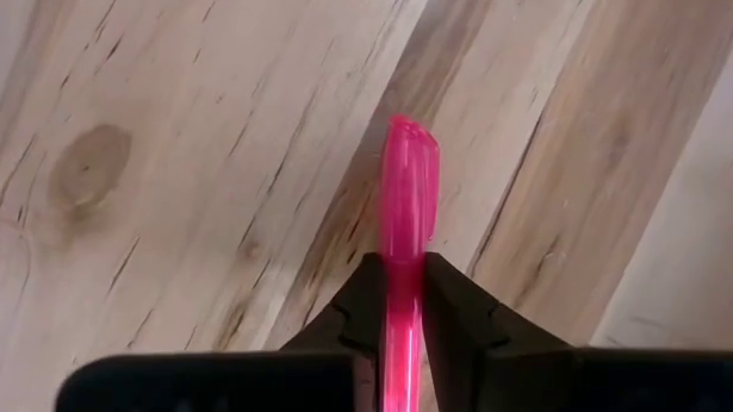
Can you tell me which is farther away, point (334,343) or the pink marker at pixel (405,192)?
[A] point (334,343) [B] the pink marker at pixel (405,192)
=> B
Give the 3D distance separating point (160,51) and the pink marker at pixel (405,192).
[A] 29.7 cm [B] 15.0 cm [C] 7.6 cm
=> C
How far back from the lens is point (160,51)?
[A] 2.6 cm [B] 20.5 cm [C] 5.2 cm [D] 10.3 cm
=> D
How far is point (119,41) from where the picture was taken?
[A] 21.7 cm [B] 97.2 cm [C] 10.2 cm [D] 45.9 cm
=> C
Depth to point (399,148), please.
[A] 16.7 cm [B] 9.9 cm
=> B
Work out how far point (294,29) is from the camera's viewpoint.
[A] 10.4 cm [B] 20.3 cm
=> A
what is distance of point (435,20) to the camera
[A] 10.6 cm [B] 5.6 cm
=> A
